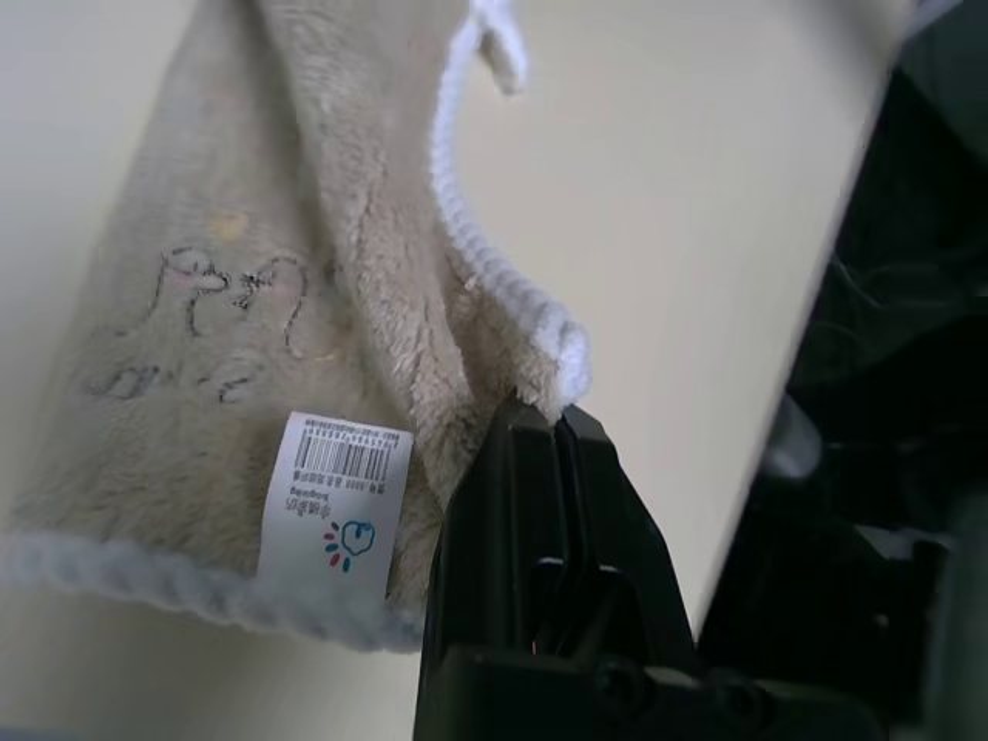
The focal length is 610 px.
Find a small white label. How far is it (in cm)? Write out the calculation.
Location: (335, 487)
Edge pixels: (268, 496), (397, 519)
Size in the image = √((397 − 268)² + (519 − 496)²) = 131 px
Physical size ≈ 3.0 cm
Depth = focal length × physical size ÷ size in the image = 610 × 3.0 ÷ 131 = 14.0 cm
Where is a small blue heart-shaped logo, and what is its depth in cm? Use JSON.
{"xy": [349, 542], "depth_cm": 13.9}
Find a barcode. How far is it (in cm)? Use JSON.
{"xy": [349, 460], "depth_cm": 14.0}
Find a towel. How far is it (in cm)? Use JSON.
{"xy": [264, 263], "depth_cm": 18.1}
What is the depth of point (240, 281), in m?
0.179
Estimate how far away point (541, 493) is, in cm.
10.4
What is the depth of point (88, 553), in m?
0.151
